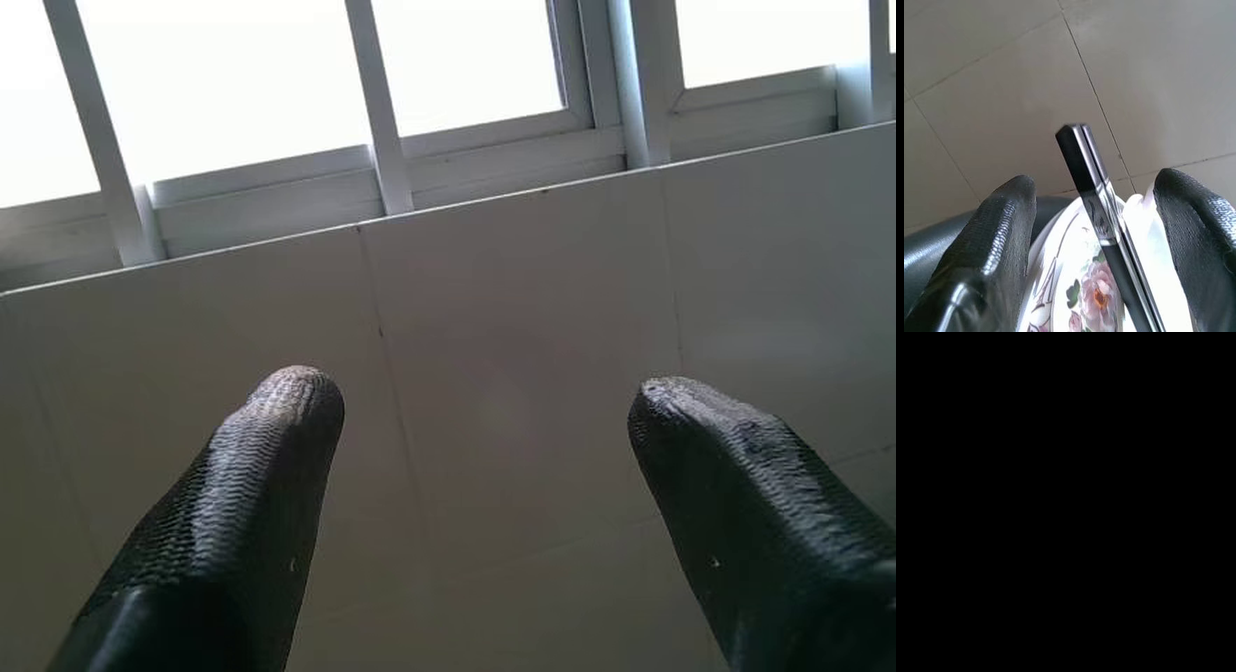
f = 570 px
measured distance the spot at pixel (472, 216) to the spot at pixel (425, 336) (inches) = 3.1
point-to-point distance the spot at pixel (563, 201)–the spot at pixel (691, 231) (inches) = 3.6
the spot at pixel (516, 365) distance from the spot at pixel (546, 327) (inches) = 1.2
